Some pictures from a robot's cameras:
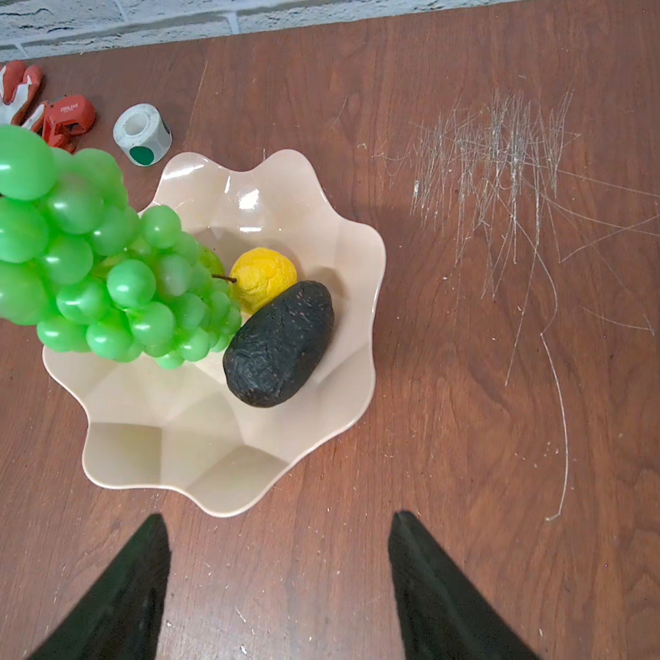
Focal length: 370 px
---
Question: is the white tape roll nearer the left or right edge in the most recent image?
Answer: Left

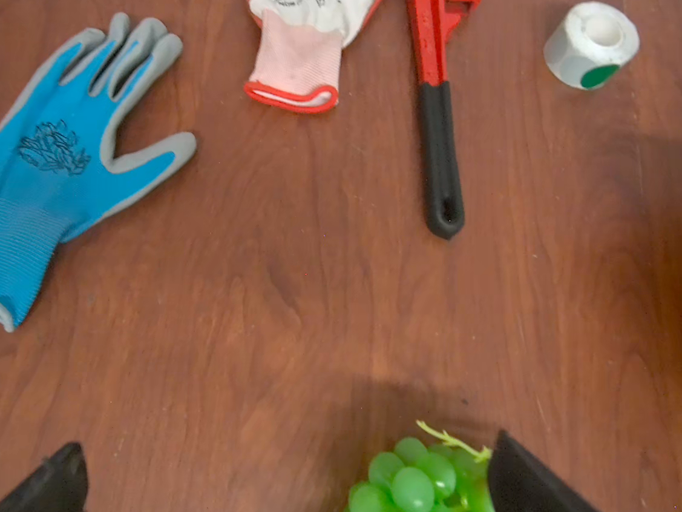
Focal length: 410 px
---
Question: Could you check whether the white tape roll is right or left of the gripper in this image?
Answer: Right

